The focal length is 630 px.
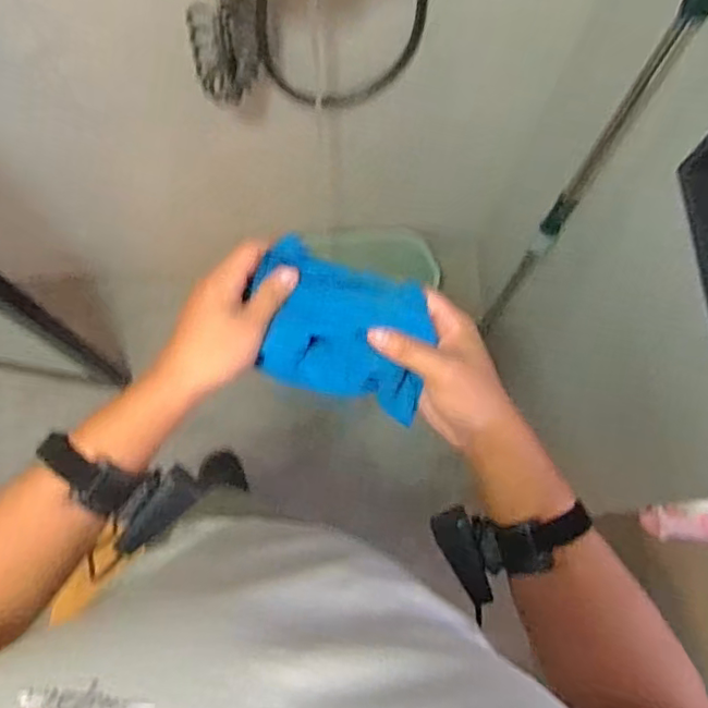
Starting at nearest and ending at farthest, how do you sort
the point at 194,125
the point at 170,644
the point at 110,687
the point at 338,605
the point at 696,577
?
the point at 110,687
the point at 170,644
the point at 338,605
the point at 194,125
the point at 696,577

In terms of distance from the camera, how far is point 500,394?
1.426 feet

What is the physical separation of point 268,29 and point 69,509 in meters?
0.738

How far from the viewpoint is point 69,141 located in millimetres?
1104

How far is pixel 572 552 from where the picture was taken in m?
0.483

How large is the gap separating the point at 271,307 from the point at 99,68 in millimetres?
736

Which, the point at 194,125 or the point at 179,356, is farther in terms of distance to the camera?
the point at 194,125

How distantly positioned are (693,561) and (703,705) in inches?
37.63

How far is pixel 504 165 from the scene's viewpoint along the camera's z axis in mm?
1275

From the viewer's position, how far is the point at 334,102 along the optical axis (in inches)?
41.47

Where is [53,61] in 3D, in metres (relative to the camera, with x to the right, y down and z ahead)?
(-0.455, -0.443, 0.955)

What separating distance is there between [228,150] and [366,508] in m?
0.835

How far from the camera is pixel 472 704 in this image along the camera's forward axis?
0.278 m

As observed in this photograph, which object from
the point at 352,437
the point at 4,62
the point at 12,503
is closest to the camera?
the point at 12,503

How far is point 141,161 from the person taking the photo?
117.1 centimetres

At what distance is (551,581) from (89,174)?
1.065 metres

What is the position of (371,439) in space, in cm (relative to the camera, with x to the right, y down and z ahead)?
(4.2, 20.0, 147.5)

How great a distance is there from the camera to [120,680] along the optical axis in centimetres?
23.4

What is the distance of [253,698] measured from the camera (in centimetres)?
24.3

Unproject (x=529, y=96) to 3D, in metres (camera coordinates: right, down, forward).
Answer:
(0.316, -0.462, 1.131)

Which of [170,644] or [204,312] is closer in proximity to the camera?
[170,644]

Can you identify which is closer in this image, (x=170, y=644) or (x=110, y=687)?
(x=110, y=687)

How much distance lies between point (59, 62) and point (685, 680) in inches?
42.61
